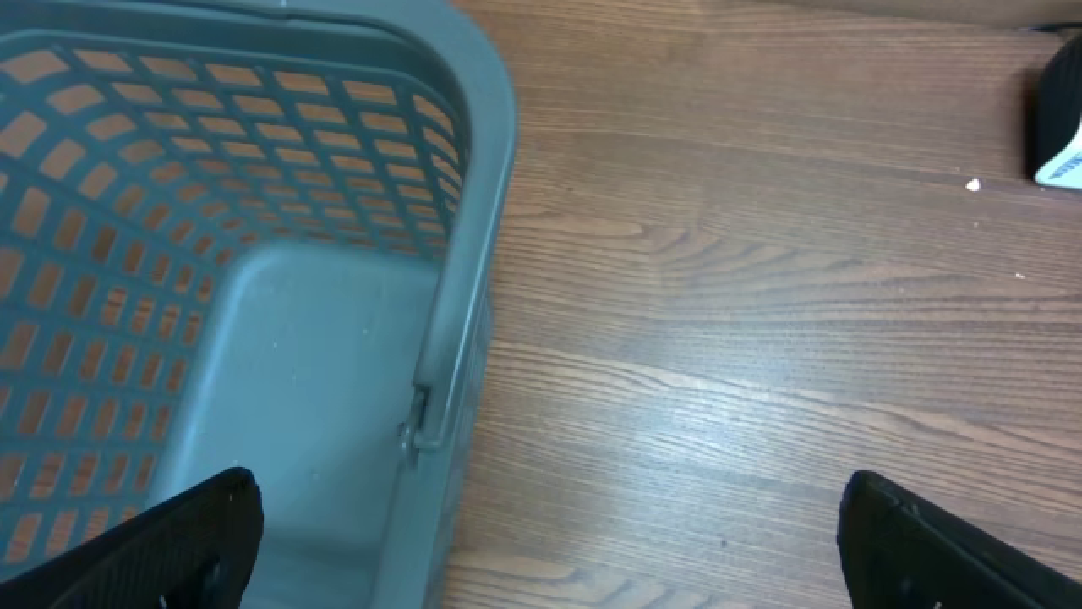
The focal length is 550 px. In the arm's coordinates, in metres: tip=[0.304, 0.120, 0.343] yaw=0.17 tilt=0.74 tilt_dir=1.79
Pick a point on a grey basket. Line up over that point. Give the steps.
Grey basket: at (257, 146)
Where the gripper would land: (561, 472)
Gap right in the picture ≈ -0.176 m
Gap up in the picture ≈ 0.182 m
Picture right, in the arm's axes = (cos(yaw), sin(yaw)) = (cos(0.17), sin(0.17)) = (0.986, 0.169)
Picture up, in the arm's axes = (-sin(yaw), cos(yaw)) = (-0.169, 0.986)
Move = gap right · picture right + gap up · picture up = -0.176 · (0.986, 0.169) + 0.182 · (-0.169, 0.986) = (-0.204, 0.150) m
Target = tip + move = (0.304, 0.120) + (-0.204, 0.150) = (0.100, 0.270) m
Length of the move = √((-0.204)² + 0.150²) = 0.253 m
Already lined up (within 0.02 m)? 0.253 ≥ 0.02, so no
